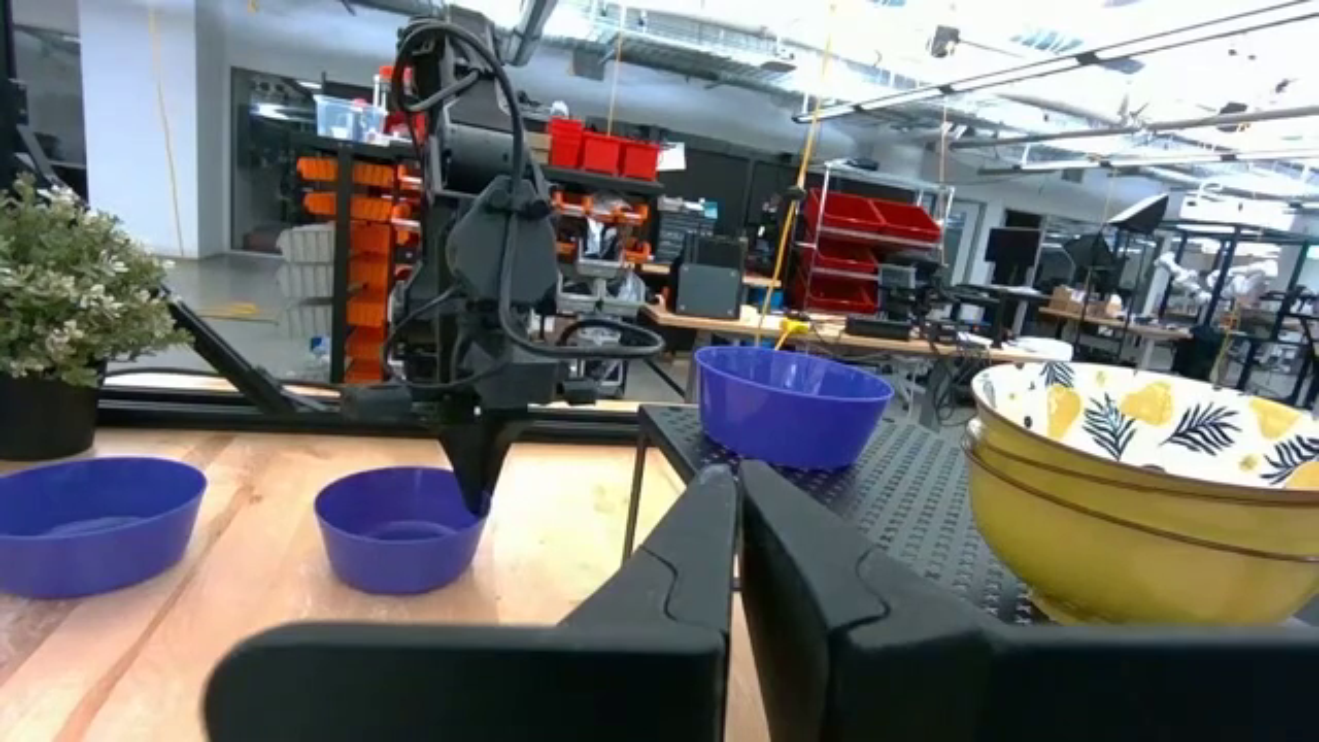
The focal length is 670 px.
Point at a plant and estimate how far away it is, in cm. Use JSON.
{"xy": [85, 310], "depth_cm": 48.3}
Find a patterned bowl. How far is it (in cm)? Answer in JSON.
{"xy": [1138, 429], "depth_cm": 27.2}
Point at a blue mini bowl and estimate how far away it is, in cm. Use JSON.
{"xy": [386, 514], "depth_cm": 52.2}
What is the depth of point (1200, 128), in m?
4.607
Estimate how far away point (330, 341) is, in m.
2.640
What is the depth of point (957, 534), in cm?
29.0
